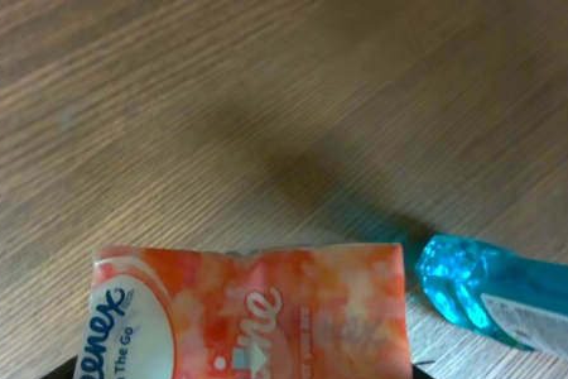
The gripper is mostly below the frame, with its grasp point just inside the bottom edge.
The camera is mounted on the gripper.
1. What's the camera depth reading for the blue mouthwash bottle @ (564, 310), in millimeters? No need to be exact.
151 millimeters
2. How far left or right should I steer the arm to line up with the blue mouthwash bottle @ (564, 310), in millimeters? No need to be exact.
right by 121 millimeters
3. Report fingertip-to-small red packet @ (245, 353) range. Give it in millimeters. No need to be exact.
22 millimeters
